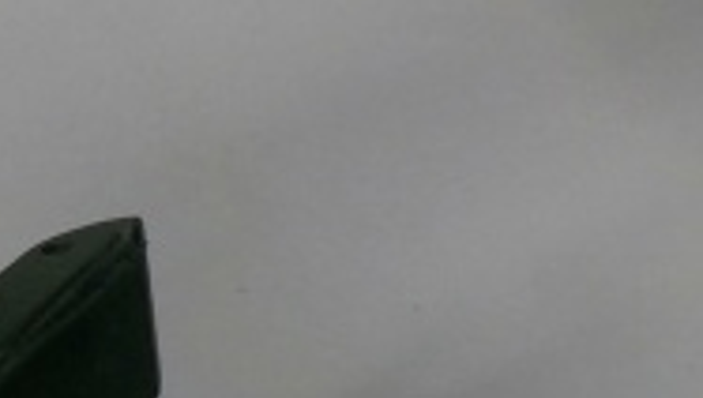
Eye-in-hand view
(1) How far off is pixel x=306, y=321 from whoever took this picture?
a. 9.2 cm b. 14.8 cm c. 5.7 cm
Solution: b
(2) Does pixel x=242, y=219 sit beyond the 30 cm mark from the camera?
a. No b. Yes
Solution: a
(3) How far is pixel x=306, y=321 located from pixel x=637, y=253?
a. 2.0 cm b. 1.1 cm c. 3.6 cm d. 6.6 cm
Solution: d
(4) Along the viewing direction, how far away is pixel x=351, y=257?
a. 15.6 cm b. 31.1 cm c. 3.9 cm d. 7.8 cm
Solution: a
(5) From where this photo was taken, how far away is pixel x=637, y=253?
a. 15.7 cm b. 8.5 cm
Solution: a
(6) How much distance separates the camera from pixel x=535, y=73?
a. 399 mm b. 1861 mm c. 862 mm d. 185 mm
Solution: d
